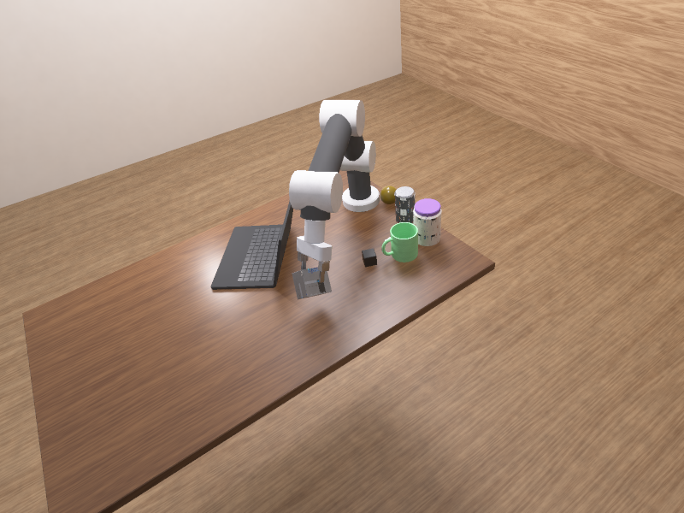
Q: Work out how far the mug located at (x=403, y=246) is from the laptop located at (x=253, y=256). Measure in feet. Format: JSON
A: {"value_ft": 1.6}
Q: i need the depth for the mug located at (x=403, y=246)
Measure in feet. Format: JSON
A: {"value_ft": 4.4}
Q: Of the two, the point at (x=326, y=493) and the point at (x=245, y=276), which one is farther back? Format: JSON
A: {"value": "point at (x=326, y=493)"}
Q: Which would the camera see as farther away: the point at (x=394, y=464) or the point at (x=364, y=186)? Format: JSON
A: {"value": "point at (x=394, y=464)"}
